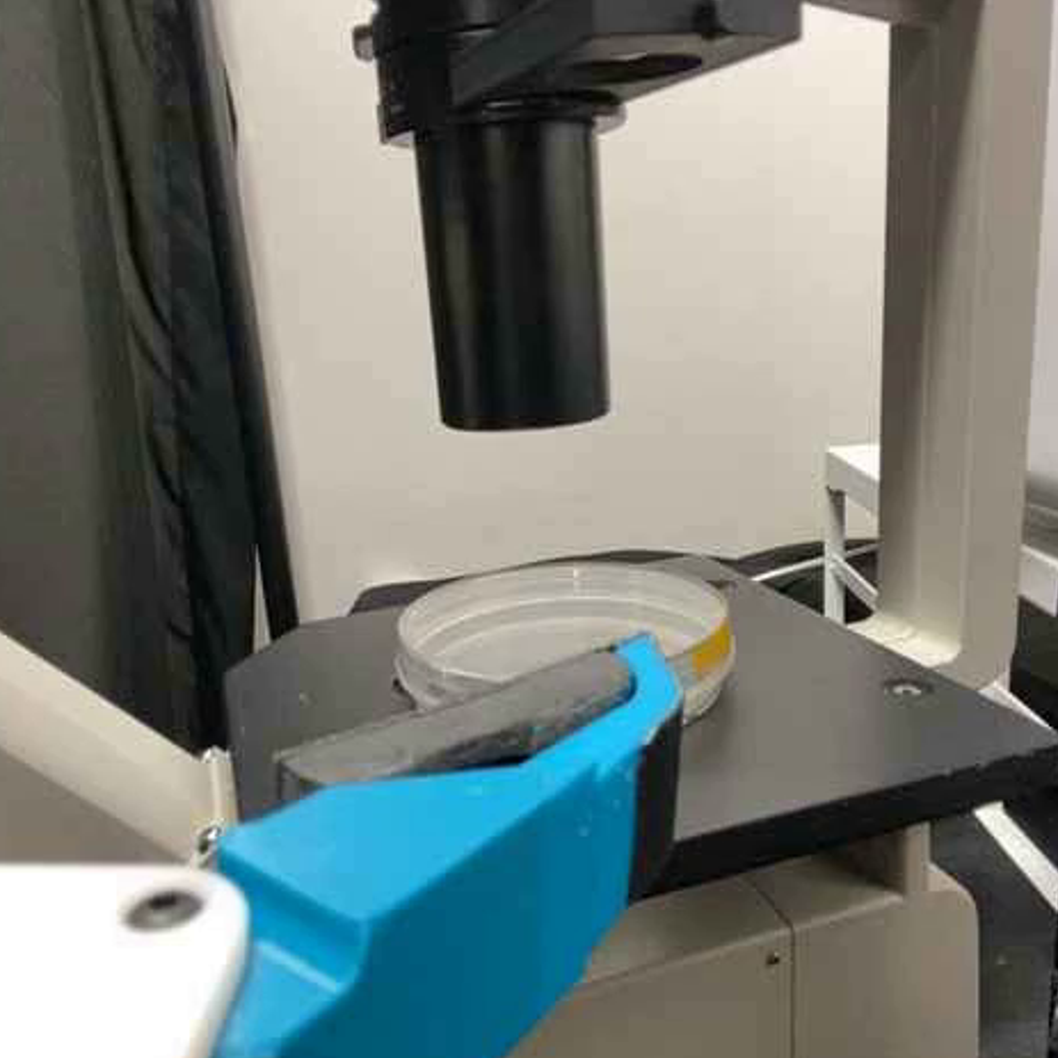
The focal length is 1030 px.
### the black cylinder located at (x=510, y=199) broader than 0.7 inches
Reply YES or NO.
YES

### So how long's the black cylinder located at (x=510, y=199)?
Roughly 2.6 inches.

